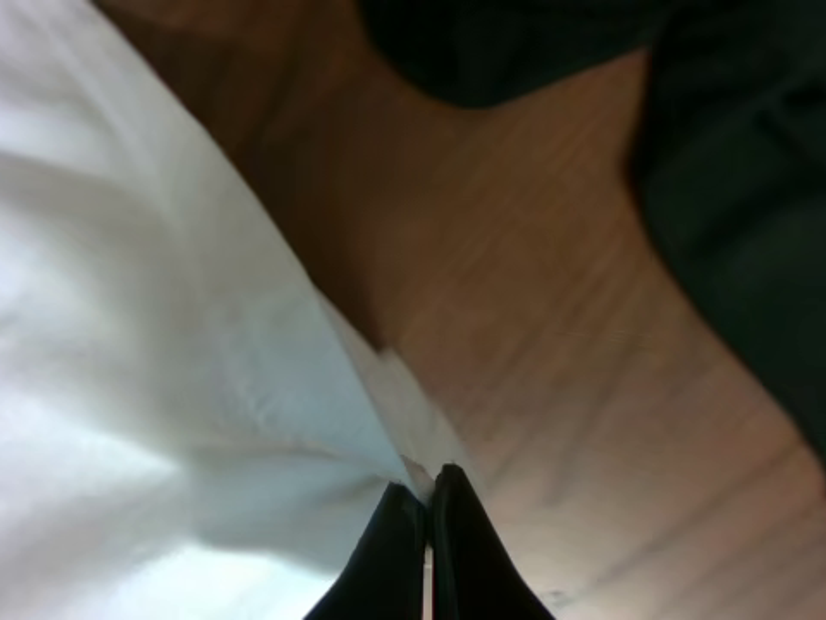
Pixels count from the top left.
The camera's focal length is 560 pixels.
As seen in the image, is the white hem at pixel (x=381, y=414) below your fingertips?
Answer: No.
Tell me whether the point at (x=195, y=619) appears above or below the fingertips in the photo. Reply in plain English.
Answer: The point at (x=195, y=619) appears below the fingertips in the photo.
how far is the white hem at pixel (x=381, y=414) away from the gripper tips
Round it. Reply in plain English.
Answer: About 12 centimetres straight-line.
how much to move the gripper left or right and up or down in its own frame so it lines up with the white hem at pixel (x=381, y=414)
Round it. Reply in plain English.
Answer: It's 2 centimetres to the left and 6 centimetres down in the gripper's frame.
